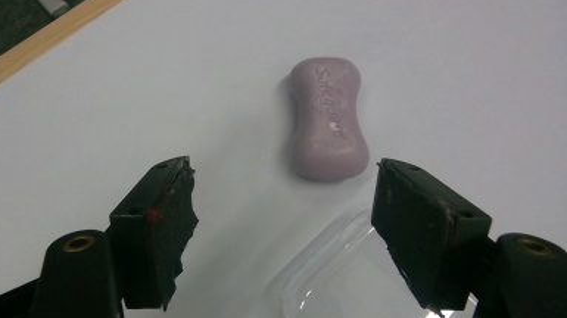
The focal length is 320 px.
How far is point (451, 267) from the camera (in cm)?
7.2
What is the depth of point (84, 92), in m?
0.267
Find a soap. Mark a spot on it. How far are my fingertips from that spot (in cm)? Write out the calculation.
Where the fingertips would meet: at (282, 192), depth: about 11.4 cm
Soap: at (329, 150), depth: about 20.3 cm
Forward = object depth - fingertip depth = 20.3 - 11.4 = 8.9 cm
Right of the fingertips: about 3.7 cm
Down from the fingertips: about -2.0 cm
Total distance = sqrt(forward^2 + right^2 + down^2) = sqrt(8.9^2 + 3.7^2 + (-2.0)^2) = 9.8 cm
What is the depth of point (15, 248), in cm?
22.2
